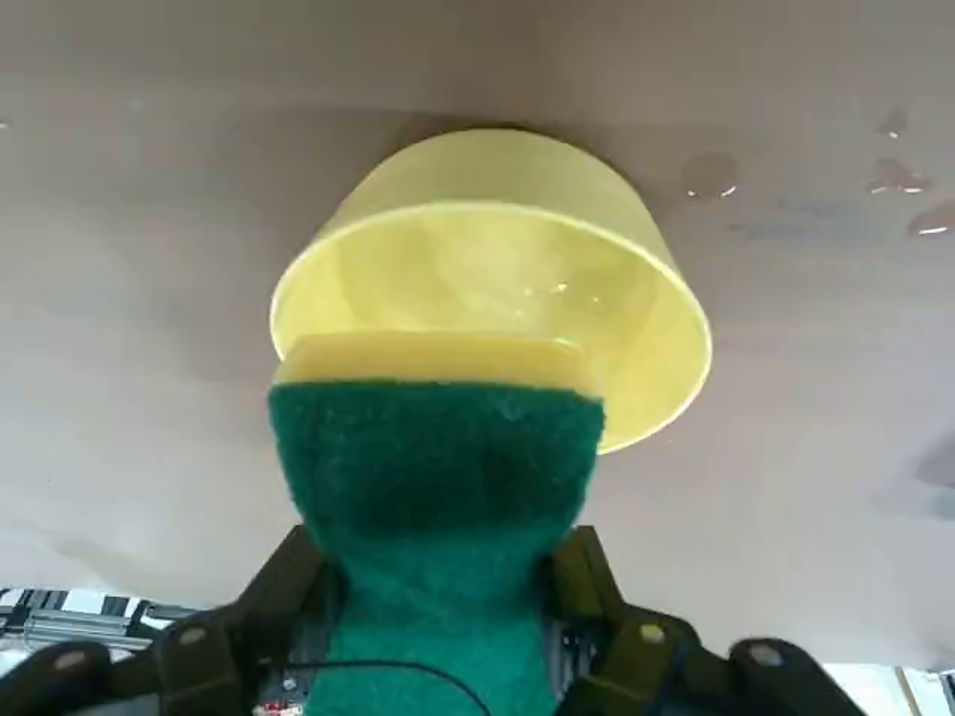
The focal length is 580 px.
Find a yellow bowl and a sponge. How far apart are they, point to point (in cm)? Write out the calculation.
Yellow bowl: pixel (493, 269), depth ≈ 18.6 cm
Sponge: pixel (436, 494), depth ≈ 10.9 cm
Difference in the image plane ≈ 5.7 cm
Depth difference = 18.6 − 10.9 = 7.7 cm
Total distance = √(difference in the image plane² + depth difference²) = √(5.7² + 7.7²) = 9.6 cm
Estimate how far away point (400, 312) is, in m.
0.20
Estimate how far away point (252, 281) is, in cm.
20.4
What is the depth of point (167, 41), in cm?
13.5
